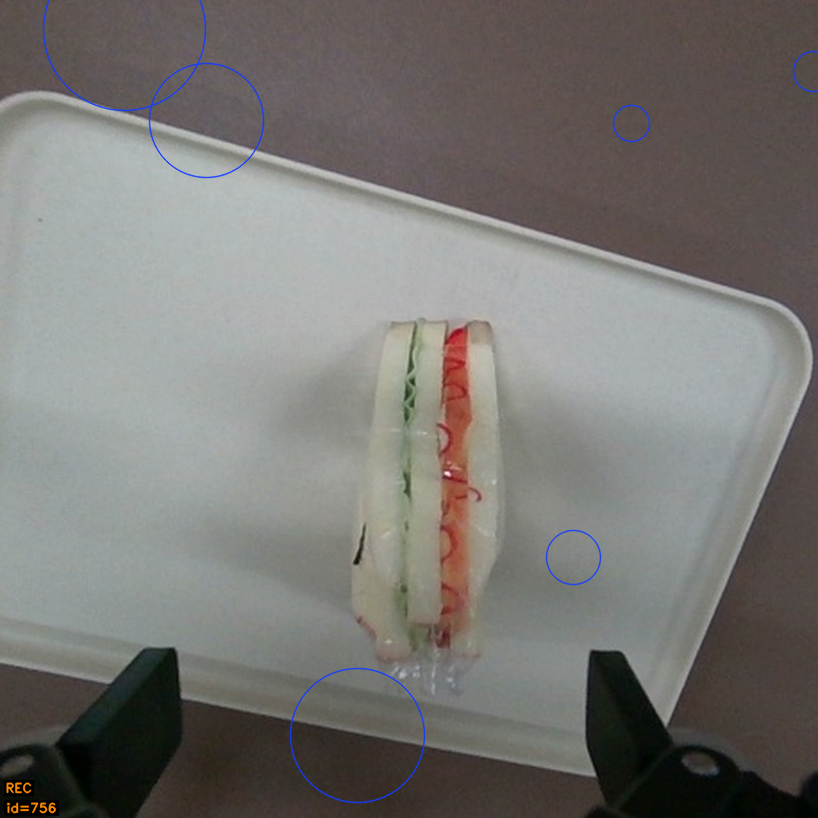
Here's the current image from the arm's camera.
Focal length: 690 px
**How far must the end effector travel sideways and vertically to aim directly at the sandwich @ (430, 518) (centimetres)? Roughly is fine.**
1 cm to the right and 1 cm up

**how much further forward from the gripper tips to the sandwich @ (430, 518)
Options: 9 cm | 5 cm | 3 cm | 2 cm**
9 cm

